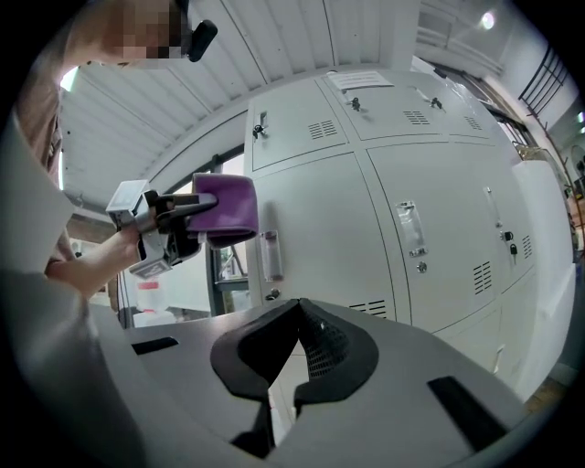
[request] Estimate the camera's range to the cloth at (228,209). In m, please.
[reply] approx. 0.243 meters
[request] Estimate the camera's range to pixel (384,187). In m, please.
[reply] approx. 0.246 meters
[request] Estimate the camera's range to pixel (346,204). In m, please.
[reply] approx. 0.262 meters
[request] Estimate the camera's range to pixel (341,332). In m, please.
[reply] approx. 0.061 meters
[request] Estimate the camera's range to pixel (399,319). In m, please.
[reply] approx. 0.195 meters
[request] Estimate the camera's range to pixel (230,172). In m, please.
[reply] approx. 1.464 meters
